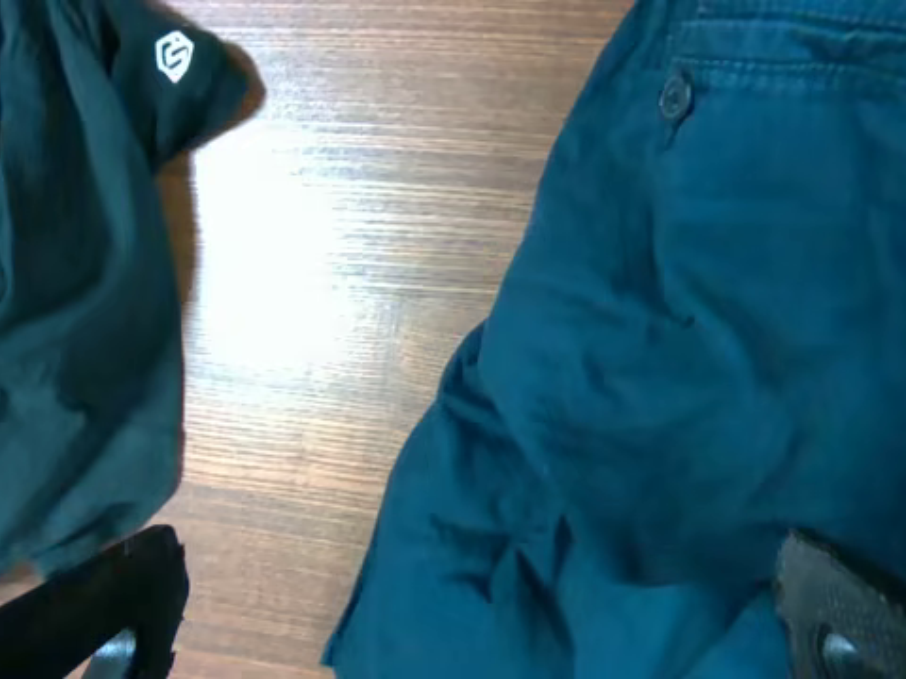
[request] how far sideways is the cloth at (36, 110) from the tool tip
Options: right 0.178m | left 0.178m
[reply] left 0.178m
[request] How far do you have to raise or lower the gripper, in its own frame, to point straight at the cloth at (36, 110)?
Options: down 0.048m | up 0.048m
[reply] up 0.048m
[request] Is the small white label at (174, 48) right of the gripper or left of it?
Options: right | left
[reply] left
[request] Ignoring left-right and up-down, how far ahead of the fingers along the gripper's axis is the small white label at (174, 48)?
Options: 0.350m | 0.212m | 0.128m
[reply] 0.212m
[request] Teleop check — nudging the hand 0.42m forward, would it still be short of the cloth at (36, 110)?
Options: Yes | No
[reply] No
